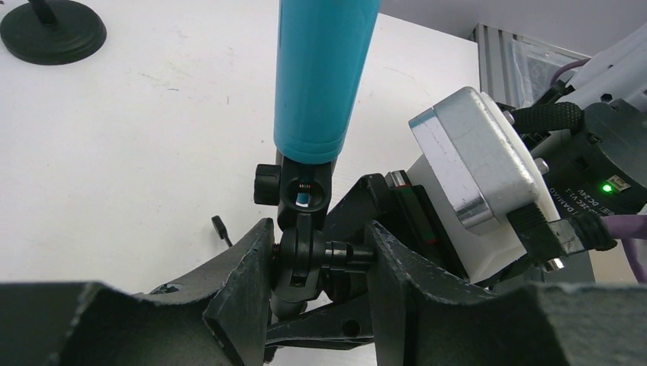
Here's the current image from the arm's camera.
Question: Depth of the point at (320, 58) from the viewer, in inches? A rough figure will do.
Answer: 4 inches

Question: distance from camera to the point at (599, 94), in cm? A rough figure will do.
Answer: 19 centimeters

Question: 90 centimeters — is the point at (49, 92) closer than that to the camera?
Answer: yes

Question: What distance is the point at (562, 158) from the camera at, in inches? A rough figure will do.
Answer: 6 inches

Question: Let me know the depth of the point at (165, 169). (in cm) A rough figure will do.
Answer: 36 centimeters

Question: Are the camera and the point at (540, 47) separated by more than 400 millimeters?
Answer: yes

